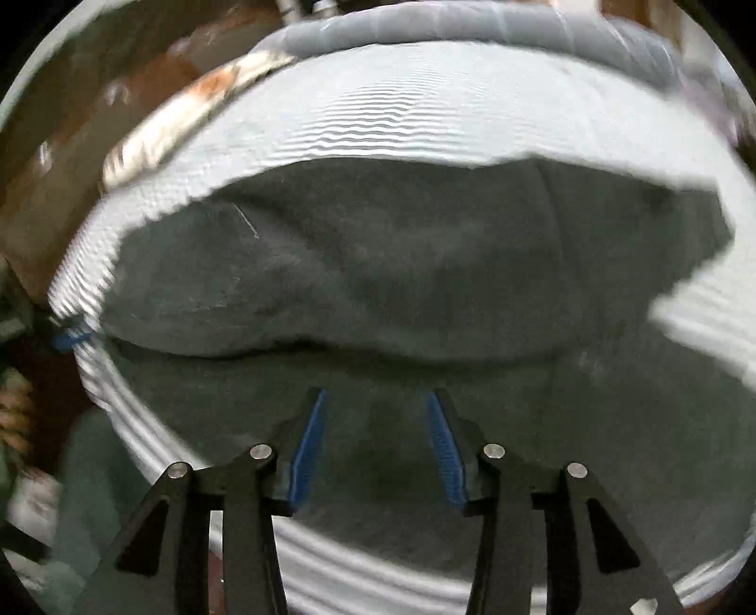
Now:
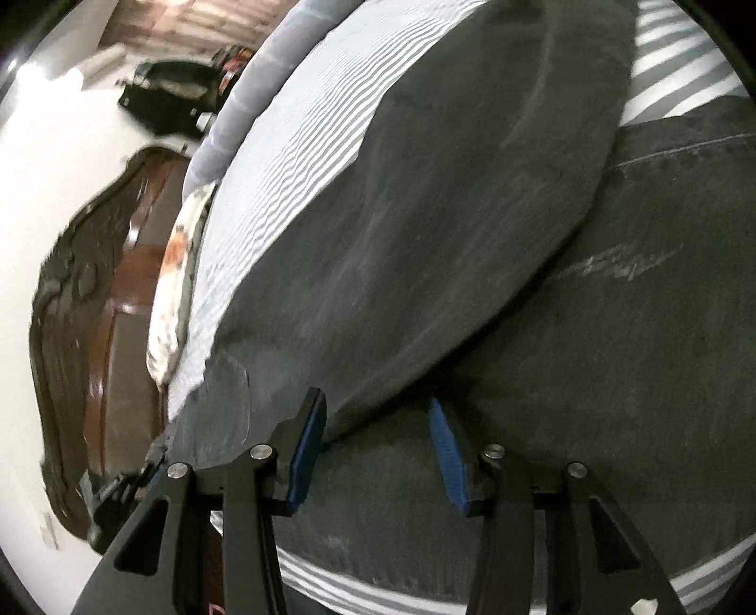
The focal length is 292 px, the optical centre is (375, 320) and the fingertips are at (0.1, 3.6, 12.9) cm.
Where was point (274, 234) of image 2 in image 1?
[349, 151]
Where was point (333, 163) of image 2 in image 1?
[448, 150]
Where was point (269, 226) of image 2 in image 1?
[345, 140]
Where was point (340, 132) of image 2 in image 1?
[466, 133]
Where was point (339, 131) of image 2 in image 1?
[465, 131]
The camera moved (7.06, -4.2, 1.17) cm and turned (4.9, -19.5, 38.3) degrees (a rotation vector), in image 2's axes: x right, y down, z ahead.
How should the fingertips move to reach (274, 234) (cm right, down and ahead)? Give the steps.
In image 1: (349, 151)
Lens distortion: too large to triangulate
Estimated depth ≈ 28.3 cm
Right of the camera ≈ -10.5 cm
Down from the camera ≈ -8.9 cm
From the fingertips = (right, down, depth) - fingertips = (-10.5, -8.9, 28.3) - (0.1, 3.6, 12.9) = (-10.6, -12.5, 15.4) cm
Between the fingers? no
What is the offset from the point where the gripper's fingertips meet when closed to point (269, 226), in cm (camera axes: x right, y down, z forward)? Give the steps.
In image 1: (345, 140)
Lens distortion: too large to triangulate
Estimated depth ≈ 30.1 cm
Right of the camera ≈ -11.9 cm
Down from the camera ≈ -10.5 cm
From the fingertips = (right, down, depth) - fingertips = (-11.9, -10.5, 30.1) - (0.1, 3.6, 12.9) = (-12.0, -14.1, 17.2) cm
Between the fingers? no
